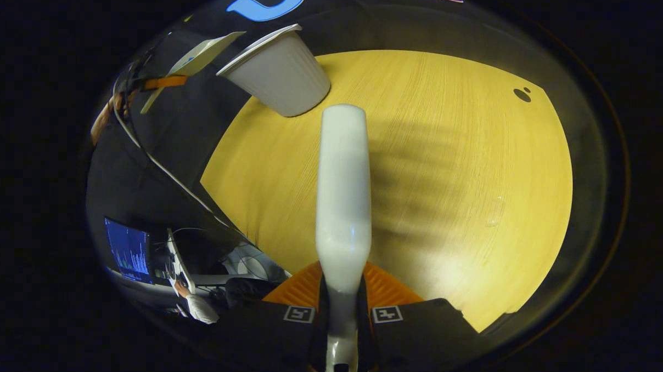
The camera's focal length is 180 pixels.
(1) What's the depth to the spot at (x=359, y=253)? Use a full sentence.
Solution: The spot at (x=359, y=253) lies at roughly 9.5 cm from the camera.
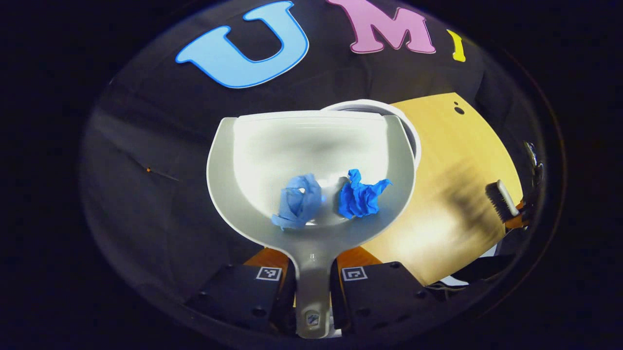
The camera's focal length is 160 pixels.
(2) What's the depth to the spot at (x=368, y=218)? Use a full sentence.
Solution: The spot at (x=368, y=218) lies at roughly 13.3 cm from the camera.
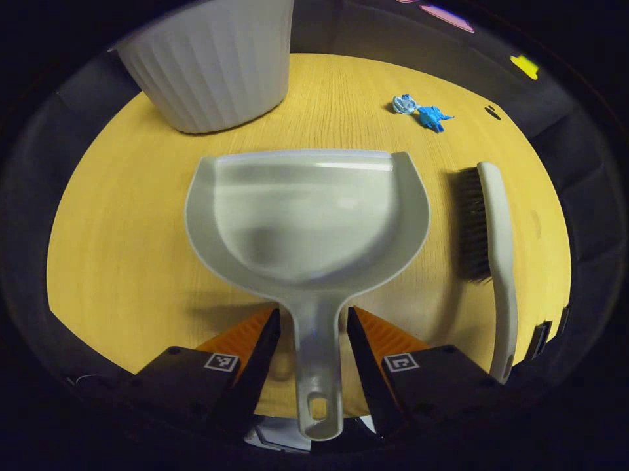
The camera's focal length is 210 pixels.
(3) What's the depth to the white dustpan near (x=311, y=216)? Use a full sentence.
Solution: The white dustpan near (x=311, y=216) lies at roughly 17.3 cm from the camera.
